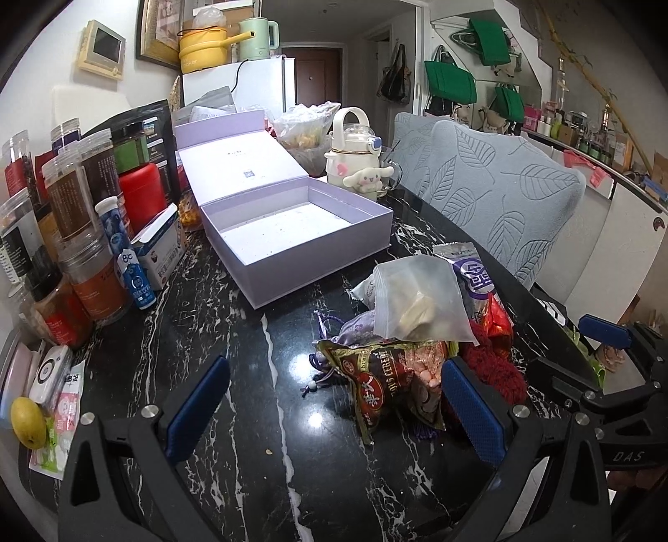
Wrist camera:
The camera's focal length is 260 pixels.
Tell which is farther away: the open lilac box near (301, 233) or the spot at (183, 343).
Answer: the open lilac box near (301, 233)
